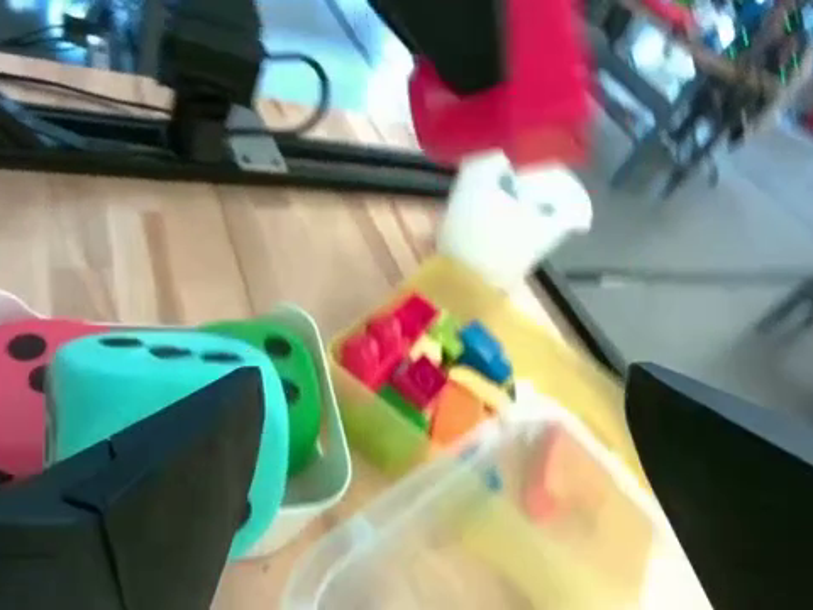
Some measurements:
The scene depth at the red block at (417, 380) is 41 cm.
The span of the red block at (417, 380) from edge to edge is 3 cm.
